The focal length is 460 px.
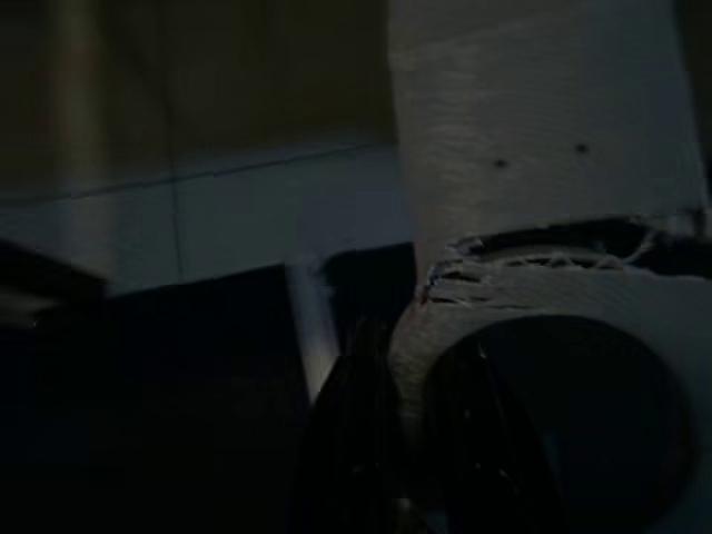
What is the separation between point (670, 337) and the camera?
0.238 ft

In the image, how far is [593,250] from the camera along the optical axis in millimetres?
74

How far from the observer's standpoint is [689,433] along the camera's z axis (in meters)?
0.081

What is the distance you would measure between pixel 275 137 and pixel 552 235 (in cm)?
76.3

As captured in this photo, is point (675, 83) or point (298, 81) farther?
point (298, 81)

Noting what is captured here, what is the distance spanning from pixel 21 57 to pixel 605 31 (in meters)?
1.031

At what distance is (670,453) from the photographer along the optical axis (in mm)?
82

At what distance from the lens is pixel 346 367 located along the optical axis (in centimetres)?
8.0

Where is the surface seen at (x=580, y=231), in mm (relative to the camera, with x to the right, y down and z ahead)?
(36, -5, 75)

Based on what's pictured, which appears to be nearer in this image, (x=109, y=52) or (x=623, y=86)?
(x=623, y=86)

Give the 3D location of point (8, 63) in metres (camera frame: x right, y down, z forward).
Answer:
(-0.631, -0.358, 0.807)

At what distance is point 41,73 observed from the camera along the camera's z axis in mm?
806

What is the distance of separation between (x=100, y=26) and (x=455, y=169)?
98.9 cm

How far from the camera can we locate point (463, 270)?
0.247ft

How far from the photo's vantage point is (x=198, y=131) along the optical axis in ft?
2.569

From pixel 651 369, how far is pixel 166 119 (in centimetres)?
85.7

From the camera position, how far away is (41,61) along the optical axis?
0.810 meters

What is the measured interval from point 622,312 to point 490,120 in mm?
42

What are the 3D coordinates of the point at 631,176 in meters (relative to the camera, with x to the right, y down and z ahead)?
(0.047, -0.015, 0.079)

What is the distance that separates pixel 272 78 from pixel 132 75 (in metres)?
0.249

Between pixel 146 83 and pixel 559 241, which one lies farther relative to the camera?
pixel 146 83
